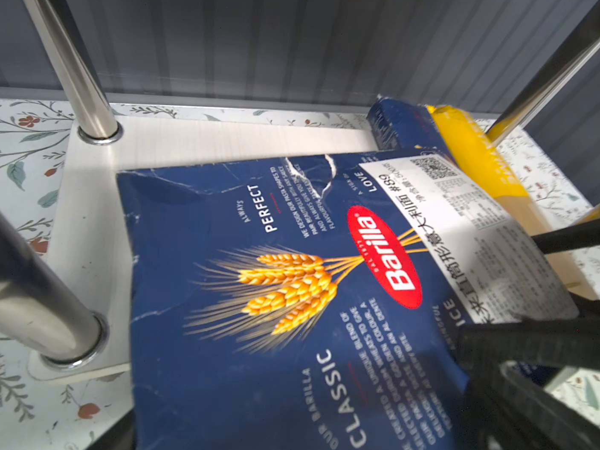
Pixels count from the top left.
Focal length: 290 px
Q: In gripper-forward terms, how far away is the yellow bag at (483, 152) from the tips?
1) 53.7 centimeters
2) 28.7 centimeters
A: 2
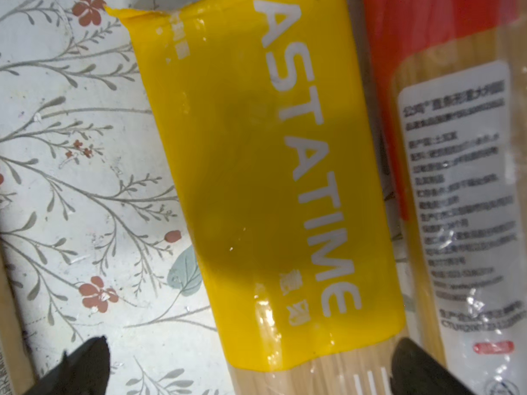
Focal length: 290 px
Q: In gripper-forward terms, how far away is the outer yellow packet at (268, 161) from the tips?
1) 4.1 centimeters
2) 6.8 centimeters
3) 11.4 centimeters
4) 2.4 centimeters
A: 1
